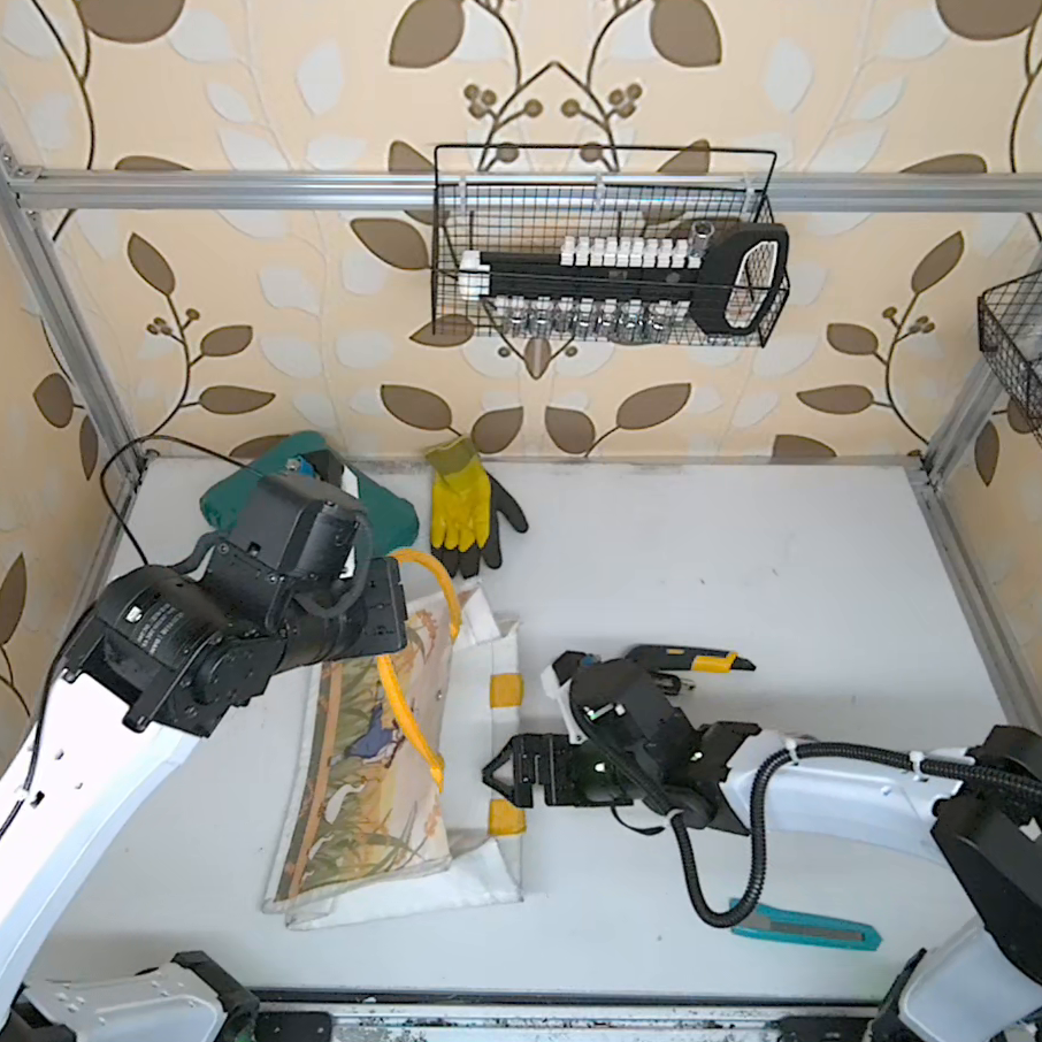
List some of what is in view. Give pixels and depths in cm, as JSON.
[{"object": "black socket set holder", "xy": [729, 276], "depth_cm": 84.8}]
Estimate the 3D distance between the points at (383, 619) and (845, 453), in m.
0.920
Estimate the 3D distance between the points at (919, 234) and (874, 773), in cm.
72.9
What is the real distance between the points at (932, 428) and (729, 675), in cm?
52.8
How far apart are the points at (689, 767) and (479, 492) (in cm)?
58.2
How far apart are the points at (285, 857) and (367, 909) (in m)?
0.103
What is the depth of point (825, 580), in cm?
109.3
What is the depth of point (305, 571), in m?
0.478
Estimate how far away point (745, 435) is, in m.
1.227
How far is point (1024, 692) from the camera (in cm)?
103.8
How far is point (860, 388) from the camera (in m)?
1.160
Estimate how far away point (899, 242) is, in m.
0.999
